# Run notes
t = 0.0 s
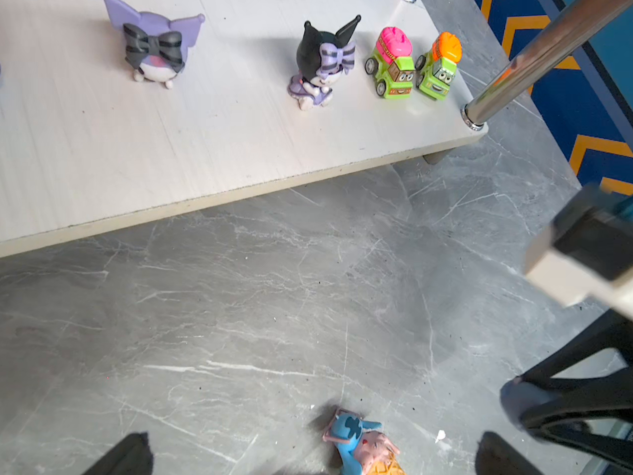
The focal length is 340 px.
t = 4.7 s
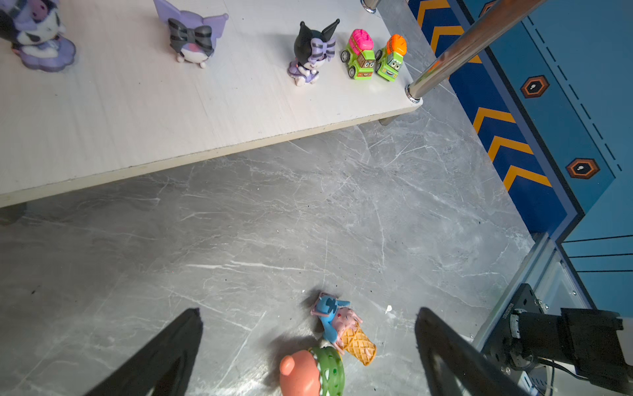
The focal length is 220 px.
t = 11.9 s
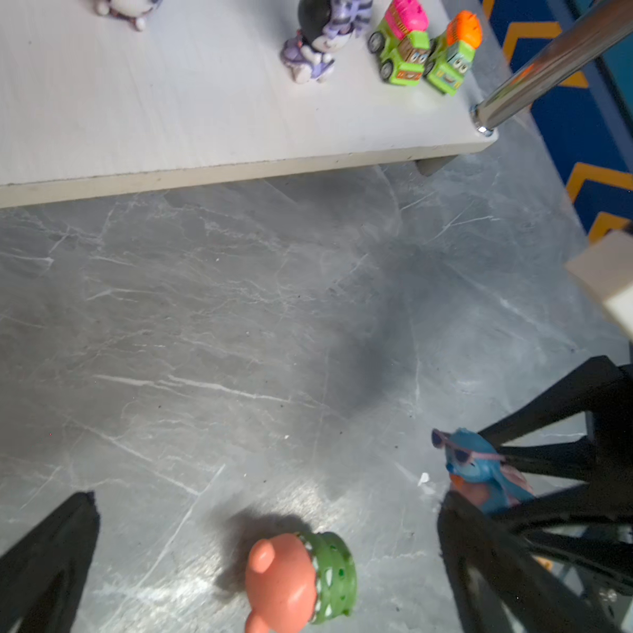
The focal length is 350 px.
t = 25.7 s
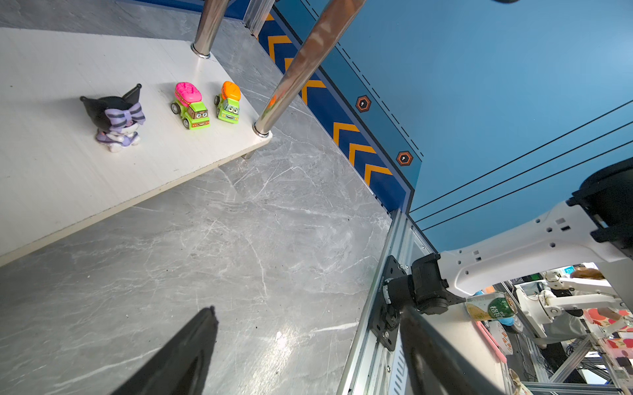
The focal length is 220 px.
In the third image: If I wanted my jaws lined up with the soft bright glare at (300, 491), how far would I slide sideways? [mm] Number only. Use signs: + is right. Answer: 24
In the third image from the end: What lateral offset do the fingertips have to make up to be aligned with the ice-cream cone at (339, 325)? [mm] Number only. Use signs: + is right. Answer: 34
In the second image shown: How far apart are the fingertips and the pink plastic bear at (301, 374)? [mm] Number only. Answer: 142
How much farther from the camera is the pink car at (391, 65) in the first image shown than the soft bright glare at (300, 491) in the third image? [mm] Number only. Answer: 57
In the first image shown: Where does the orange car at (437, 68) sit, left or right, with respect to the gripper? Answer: right
